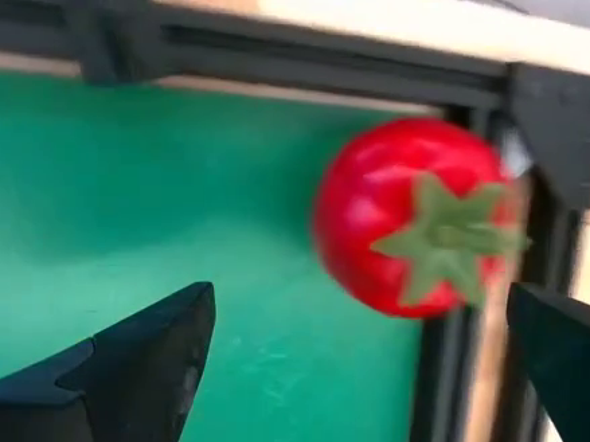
**Question:** If the photo is cropped starting at the upper edge, would the loose tomato seen at column 411, row 216 be removed before the dark frame rail seen at column 305, row 53? Format: JSON
**Answer:** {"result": "no"}

**Question:** Placing a thin print of this photo face up on a lightbox and looking down, which side would the loose tomato seen at column 411, row 216 appear on: left or right? Format: JSON
**Answer:** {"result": "right"}

**Question:** Horizontally speaking, is the loose tomato seen at column 411, row 216 between the dark frame rail seen at column 305, row 53 and the right edge of the image? Format: JSON
**Answer:** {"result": "yes"}

